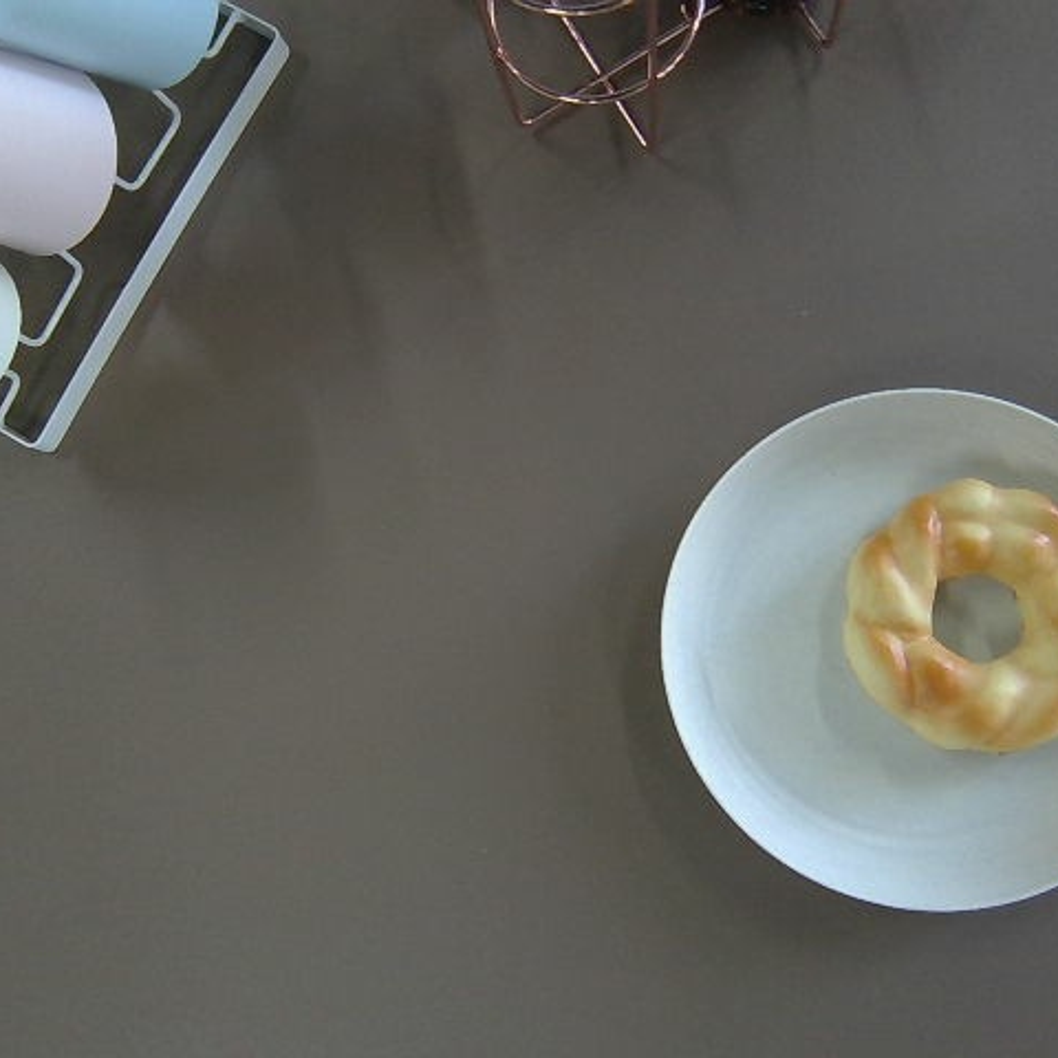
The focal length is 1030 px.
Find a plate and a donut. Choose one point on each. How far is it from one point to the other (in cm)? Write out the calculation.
Plate: pixel (898, 821), depth ≈ 40.7 cm
Donut: pixel (970, 527), depth ≈ 39.4 cm
Offset across the image ≈ 11.9 cm
Depth offset = 40.7 − 39.4 = 1.3 cm
Distance = √(offset across the image² + depth offset²) = √(11.9² + 1.3²) = 12.0 cm
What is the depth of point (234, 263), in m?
0.480
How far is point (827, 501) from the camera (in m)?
0.424
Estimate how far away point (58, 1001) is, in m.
0.454
